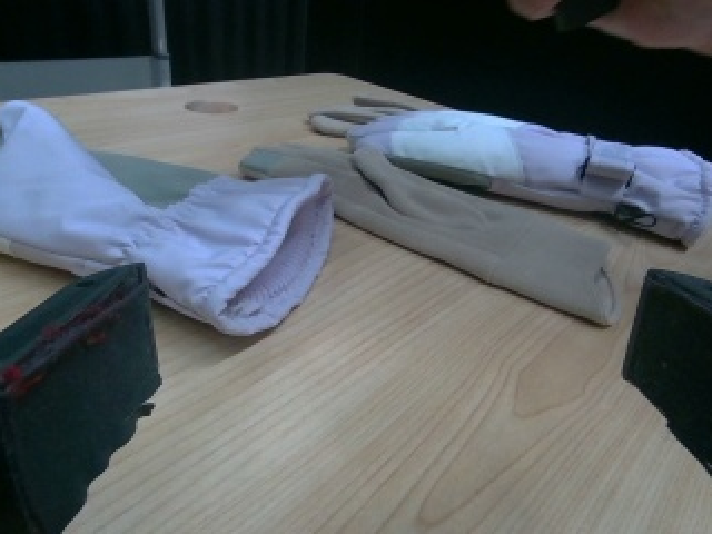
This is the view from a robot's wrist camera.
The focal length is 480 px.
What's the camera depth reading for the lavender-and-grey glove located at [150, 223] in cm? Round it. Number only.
20
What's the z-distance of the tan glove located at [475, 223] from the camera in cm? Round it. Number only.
28
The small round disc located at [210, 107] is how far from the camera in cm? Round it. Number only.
46
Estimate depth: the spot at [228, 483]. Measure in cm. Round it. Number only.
14
